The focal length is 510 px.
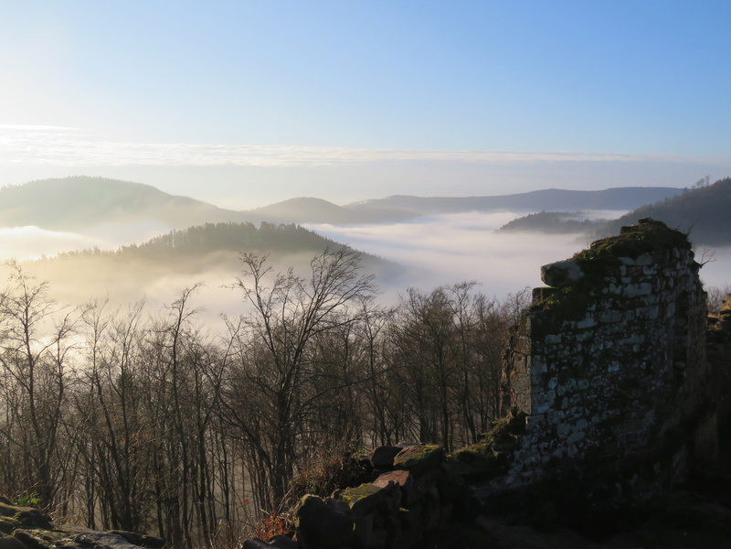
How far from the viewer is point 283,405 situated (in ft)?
51.2

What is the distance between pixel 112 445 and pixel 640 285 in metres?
17.6

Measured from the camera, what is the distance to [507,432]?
7.03 meters

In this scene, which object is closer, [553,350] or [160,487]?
[553,350]

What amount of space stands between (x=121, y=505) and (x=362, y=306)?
1406 cm

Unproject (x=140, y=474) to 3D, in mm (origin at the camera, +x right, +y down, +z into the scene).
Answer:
(-9396, 8329, 21109)

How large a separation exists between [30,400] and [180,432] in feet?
17.2

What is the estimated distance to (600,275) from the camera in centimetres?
711

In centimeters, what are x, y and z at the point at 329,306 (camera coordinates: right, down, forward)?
(-124, 108, 1733)

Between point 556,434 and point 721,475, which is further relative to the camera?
point 721,475

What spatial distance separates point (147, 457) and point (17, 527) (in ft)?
57.7

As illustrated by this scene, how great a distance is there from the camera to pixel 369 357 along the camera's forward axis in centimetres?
2847

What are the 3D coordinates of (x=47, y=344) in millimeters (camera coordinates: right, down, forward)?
(-11996, 2633, 19062)

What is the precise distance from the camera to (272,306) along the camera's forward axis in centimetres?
1723

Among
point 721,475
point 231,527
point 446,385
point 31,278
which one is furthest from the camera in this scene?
point 446,385

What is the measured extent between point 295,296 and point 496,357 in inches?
532

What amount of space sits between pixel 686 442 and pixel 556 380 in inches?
121

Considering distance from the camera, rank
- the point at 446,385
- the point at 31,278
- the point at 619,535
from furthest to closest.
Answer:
the point at 446,385, the point at 31,278, the point at 619,535

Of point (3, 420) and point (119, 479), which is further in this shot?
point (3, 420)

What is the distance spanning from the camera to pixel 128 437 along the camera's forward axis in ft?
63.4

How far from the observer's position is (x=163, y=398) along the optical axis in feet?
70.3

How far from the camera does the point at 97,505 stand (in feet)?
99.0

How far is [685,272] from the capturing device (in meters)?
8.33
